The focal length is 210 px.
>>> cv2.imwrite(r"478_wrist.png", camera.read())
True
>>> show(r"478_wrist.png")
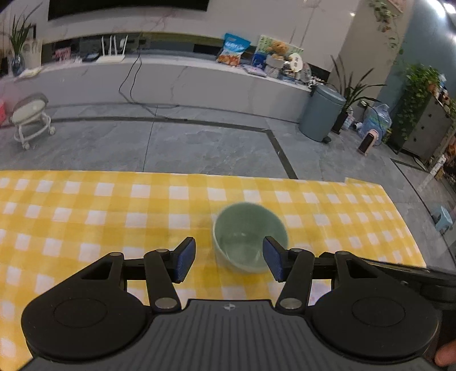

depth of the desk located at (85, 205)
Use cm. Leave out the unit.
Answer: 27.4
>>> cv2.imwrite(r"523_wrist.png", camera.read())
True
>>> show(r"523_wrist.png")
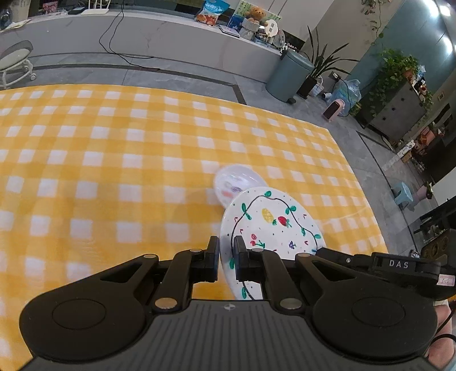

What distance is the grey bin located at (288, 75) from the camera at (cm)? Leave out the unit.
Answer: 143.4
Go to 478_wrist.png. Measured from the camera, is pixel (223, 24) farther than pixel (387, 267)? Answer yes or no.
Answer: yes
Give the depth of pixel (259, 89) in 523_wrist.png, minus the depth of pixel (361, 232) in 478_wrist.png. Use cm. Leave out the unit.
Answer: 119.1
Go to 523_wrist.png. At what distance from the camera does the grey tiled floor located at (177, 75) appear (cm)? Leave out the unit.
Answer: 122.9
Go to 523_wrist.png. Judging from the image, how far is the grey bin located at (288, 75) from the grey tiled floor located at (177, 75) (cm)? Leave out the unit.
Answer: 83.6
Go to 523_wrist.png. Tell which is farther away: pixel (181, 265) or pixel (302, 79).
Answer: pixel (302, 79)
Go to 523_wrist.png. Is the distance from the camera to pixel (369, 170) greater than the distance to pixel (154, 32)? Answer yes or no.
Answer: yes
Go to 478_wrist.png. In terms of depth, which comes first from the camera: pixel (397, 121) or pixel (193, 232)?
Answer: pixel (193, 232)
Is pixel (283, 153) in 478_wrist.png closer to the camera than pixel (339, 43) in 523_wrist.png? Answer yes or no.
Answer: yes
